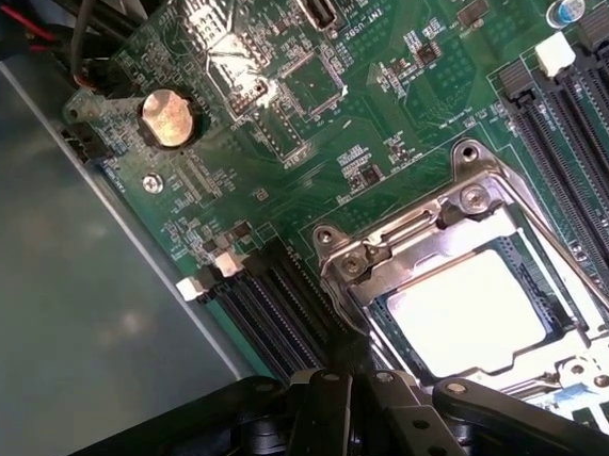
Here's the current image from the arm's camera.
A person stands in front of the camera, facing it. Which of their hands, left or right, is nearer to the round coin battery at (169, 116)?
A: right
B: left
Answer: A
Which way would a fan aimed from the round coin battery at (169, 116) at the pale cpu push the air, left or right as seen by the camera?
A: right
B: left
Answer: A
